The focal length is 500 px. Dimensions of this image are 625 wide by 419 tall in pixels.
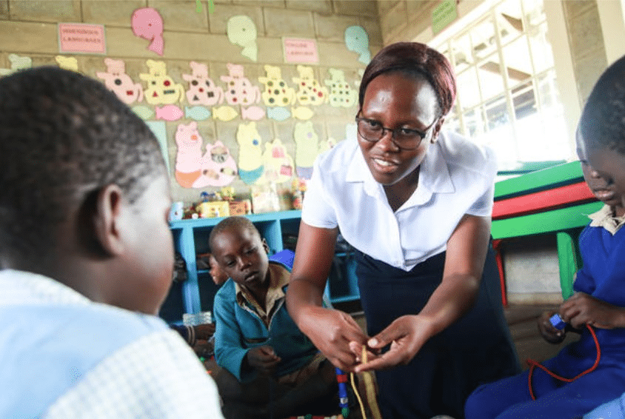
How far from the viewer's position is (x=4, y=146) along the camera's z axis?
48 centimetres

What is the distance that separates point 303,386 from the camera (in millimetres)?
1849

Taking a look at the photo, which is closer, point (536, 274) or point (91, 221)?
point (91, 221)

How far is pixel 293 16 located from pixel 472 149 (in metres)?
4.26

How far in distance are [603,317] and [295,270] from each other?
793 mm

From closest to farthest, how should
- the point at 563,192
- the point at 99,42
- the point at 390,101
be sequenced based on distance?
the point at 390,101
the point at 563,192
the point at 99,42

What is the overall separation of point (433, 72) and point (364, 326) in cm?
270

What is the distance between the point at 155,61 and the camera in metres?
4.59

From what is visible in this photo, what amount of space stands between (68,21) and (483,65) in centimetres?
369

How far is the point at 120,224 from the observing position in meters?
0.53

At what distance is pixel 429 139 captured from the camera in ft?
4.23

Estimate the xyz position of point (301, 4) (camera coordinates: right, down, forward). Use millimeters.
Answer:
(-122, -2181, 5270)

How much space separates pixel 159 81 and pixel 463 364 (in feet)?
13.0

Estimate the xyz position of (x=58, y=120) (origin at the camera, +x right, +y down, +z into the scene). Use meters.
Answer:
(-0.25, -0.09, 0.49)

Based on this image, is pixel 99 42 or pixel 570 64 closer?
pixel 570 64

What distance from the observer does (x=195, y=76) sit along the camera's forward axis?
4.69 m

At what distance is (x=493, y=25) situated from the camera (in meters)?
4.11

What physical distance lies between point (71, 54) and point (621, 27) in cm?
419

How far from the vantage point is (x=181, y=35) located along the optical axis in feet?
15.5

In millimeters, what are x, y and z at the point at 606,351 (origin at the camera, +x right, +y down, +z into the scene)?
(735, 355, 1242)

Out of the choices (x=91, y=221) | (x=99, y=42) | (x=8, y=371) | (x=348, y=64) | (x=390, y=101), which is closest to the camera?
(x=8, y=371)

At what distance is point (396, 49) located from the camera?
1.28 m

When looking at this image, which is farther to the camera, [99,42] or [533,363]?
[99,42]
